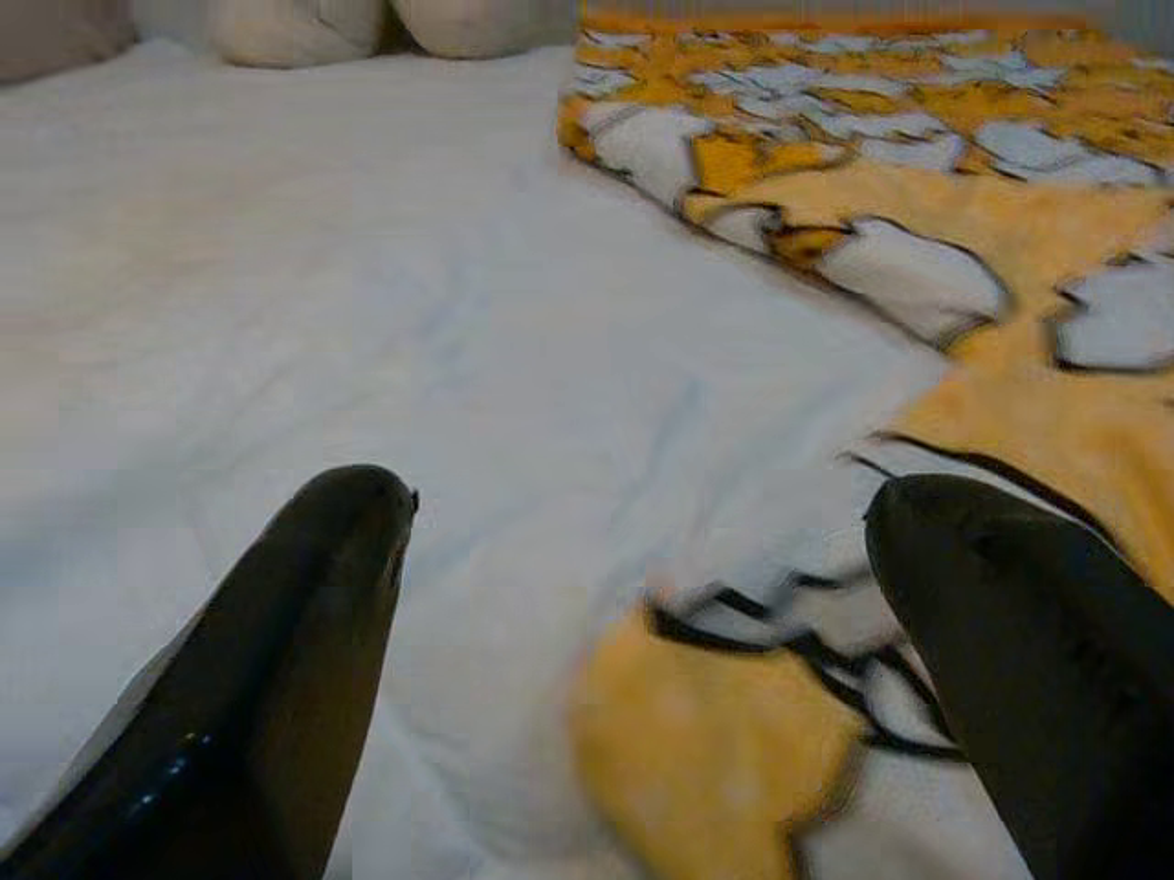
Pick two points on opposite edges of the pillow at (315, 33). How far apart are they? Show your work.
Actual span ~ 23.2 cm
Edges: (211, 33), (380, 33)
Apparent span = 380 - 211 = 169 px
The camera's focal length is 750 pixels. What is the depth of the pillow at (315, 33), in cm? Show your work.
Distance = focal length * actual span / apparent span = 750 * 23.2 / 169 = 103.0 cm
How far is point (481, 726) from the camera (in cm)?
23.5
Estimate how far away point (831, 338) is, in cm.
38.2
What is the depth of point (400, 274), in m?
0.476
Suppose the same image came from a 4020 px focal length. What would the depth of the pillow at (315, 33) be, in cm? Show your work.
Distance = focal length * actual span / apparent span = 4020 * 23.2 / 169 = 551.9 cm
